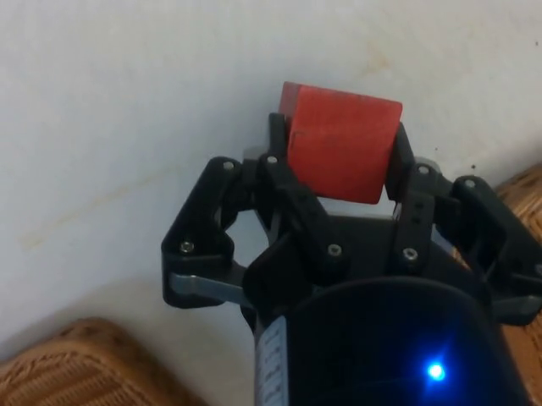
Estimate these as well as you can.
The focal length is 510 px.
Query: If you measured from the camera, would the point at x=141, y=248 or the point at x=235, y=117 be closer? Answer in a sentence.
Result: Weighing the point at x=141, y=248 against the point at x=235, y=117 for camera distance, the nearer is the point at x=235, y=117.
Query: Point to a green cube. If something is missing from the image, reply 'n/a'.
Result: n/a
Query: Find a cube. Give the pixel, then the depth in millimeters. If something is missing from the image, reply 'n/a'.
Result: x=340, y=144, 203mm
